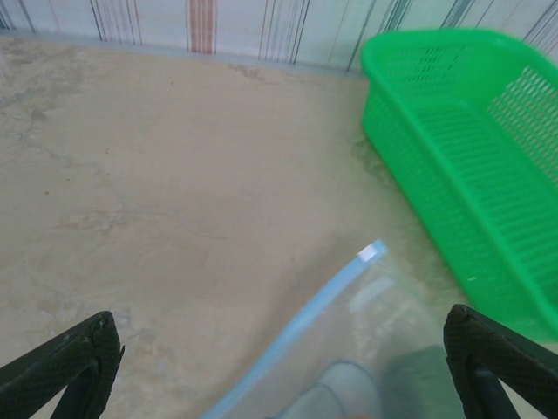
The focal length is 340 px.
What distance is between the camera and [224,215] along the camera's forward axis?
33.9cm

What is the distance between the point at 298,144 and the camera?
1.342ft

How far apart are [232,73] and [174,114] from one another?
0.366 feet

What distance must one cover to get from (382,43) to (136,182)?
308mm

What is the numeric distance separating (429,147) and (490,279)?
0.124m

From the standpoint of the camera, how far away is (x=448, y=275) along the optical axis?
0.343 metres

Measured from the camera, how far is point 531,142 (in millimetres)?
441

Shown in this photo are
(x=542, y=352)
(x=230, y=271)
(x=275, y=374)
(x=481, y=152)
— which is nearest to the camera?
(x=542, y=352)

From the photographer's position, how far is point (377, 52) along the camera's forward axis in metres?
0.376

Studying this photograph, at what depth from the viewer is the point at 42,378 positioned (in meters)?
0.066

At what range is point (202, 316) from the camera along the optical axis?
28.3 cm

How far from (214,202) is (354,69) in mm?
337

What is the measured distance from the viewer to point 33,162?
0.336 meters

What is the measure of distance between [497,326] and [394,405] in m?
0.237

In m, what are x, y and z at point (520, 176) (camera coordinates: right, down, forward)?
(0.319, -0.040, 0.437)

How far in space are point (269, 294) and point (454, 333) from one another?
22.5 cm

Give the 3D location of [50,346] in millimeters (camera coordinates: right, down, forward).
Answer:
(-48, 30, 71)

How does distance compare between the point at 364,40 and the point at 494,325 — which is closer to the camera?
the point at 494,325

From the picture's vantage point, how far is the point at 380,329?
0.302 metres

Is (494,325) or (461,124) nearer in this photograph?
(494,325)

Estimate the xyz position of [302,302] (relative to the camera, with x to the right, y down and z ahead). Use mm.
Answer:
(24, 85, 304)

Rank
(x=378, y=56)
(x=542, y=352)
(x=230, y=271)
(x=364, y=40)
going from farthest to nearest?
(x=364, y=40) > (x=378, y=56) > (x=230, y=271) > (x=542, y=352)

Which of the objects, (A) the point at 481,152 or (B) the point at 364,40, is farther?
(B) the point at 364,40
